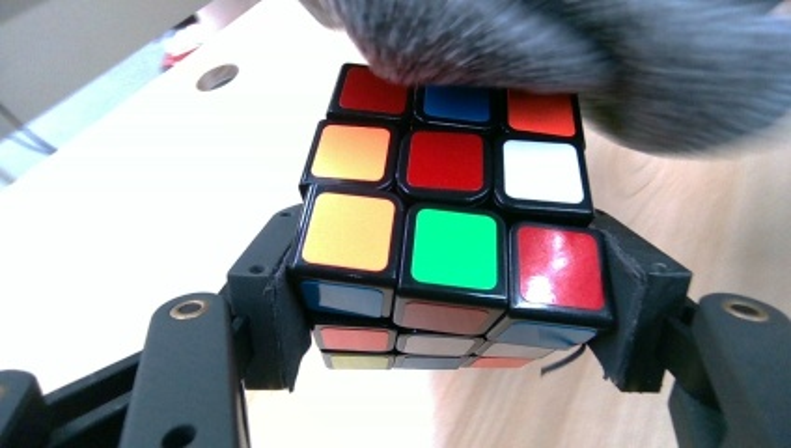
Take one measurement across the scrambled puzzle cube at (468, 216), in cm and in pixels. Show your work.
Physical size ≈ 5.7 cm
Edges: (303, 216), (590, 216)
Size in pixels = 590 − 303 = 287 px
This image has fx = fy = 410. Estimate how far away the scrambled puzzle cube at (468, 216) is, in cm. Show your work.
Depth = focal length × physical size ÷ size in pixels = 410 × 5.7 ÷ 287 = 8.1 cm
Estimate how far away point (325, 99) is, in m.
0.340
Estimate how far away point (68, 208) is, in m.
0.325
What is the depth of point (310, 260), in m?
0.075
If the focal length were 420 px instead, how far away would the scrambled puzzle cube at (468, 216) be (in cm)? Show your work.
Depth = focal length × physical size ÷ size in pixels = 420 × 5.7 ÷ 287 = 8.3 cm
